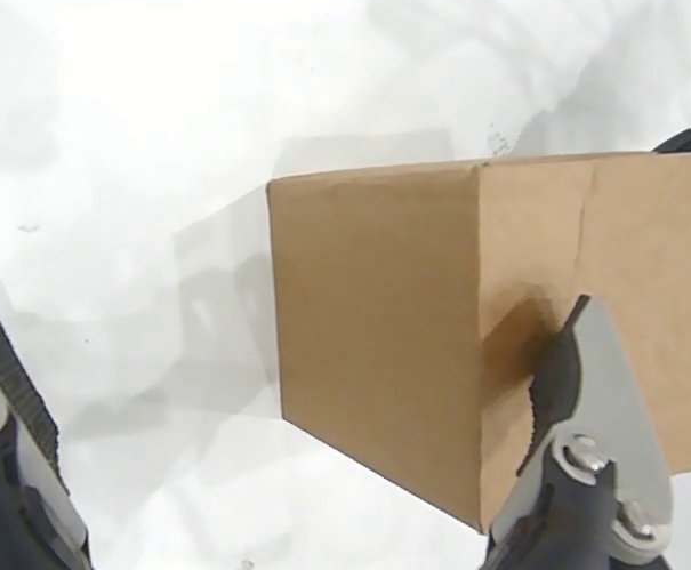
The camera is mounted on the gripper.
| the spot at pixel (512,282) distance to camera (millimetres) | 118 |
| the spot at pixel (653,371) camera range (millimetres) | 143 |
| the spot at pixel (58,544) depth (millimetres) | 68 |
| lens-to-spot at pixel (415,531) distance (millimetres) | 235 |
